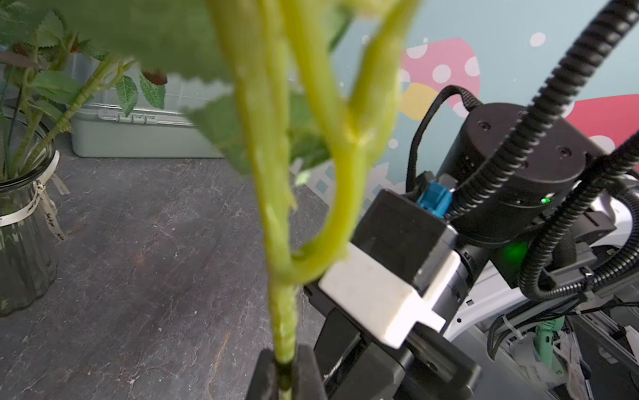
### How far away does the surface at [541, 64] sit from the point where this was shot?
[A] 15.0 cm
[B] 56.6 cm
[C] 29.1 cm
[B] 56.6 cm

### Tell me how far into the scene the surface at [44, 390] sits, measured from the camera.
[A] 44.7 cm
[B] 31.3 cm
[B] 31.3 cm

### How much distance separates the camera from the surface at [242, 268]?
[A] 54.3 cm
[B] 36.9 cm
[A] 54.3 cm

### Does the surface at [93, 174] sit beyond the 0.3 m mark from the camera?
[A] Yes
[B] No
[A] Yes

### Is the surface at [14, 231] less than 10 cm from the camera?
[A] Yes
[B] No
[B] No

